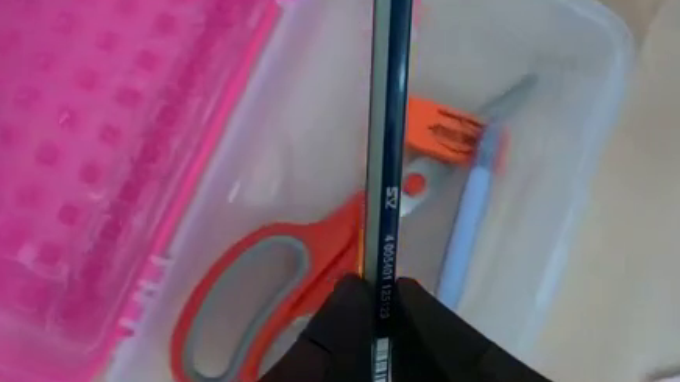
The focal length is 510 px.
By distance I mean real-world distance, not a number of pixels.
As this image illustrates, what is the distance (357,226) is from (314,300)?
0.114 feet

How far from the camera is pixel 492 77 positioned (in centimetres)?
23.9

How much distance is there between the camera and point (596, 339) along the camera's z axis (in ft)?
0.77

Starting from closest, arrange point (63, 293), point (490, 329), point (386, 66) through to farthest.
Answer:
point (386, 66) < point (63, 293) < point (490, 329)

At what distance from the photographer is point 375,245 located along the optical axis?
96mm

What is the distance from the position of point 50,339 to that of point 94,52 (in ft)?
0.38

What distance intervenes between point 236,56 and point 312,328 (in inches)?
6.53

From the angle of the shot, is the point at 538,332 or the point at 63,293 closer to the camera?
the point at 63,293

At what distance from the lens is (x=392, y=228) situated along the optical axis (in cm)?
9.6

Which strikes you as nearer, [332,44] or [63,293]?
[63,293]

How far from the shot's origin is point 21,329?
0.621ft

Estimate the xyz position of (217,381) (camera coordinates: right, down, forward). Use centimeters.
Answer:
(-4.9, 7.5, 19.6)

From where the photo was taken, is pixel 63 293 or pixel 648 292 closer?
pixel 63 293

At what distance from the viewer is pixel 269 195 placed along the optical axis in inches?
8.47

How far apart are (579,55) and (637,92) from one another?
0.04m

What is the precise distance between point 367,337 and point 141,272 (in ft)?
0.50

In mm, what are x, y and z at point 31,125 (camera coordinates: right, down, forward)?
(-124, -26, 203)

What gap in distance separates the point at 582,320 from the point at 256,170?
0.545ft

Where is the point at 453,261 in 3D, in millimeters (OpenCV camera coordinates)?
(49, 31, 218)

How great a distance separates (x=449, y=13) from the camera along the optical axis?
240 millimetres

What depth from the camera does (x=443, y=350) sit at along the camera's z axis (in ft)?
0.23

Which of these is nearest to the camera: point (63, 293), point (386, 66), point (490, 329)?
point (386, 66)

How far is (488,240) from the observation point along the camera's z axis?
0.23 meters
